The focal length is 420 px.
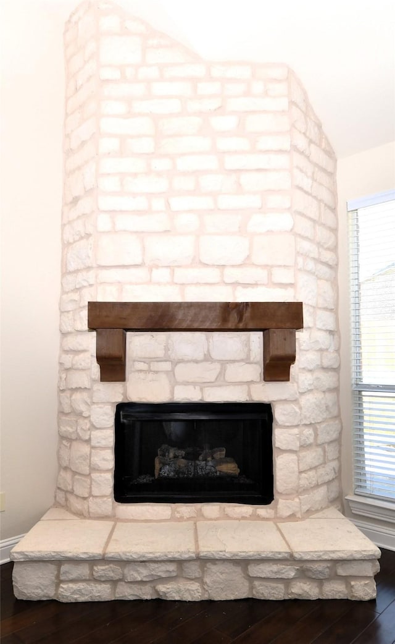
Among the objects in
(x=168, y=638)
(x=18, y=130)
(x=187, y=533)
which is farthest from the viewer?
(x=18, y=130)

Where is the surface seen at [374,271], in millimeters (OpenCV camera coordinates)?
(1199, -345, 2840)

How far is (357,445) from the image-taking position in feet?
9.36

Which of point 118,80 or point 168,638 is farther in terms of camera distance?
point 118,80

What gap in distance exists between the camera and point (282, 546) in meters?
2.09

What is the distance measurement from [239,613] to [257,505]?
585 millimetres

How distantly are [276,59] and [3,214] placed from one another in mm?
1943

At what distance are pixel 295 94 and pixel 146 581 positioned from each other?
2.90 metres

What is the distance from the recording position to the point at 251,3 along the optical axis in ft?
7.66

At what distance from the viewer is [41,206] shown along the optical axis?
276cm

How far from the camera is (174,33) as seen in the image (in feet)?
8.38

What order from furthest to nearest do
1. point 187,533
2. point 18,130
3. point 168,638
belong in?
point 18,130
point 187,533
point 168,638

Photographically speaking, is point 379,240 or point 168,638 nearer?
point 168,638

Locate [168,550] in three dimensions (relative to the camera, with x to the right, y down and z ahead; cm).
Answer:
(-14, 112, 205)

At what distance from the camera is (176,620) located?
74.4 inches

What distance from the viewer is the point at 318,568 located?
2049 millimetres

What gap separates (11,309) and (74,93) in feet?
4.94

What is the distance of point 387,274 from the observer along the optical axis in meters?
2.78

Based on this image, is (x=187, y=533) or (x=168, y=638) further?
(x=187, y=533)

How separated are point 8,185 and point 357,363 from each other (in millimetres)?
2575

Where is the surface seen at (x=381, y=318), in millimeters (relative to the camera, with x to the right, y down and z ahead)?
(1231, -23, 2807)

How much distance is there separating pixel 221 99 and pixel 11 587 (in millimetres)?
2996

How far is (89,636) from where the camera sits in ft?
5.83
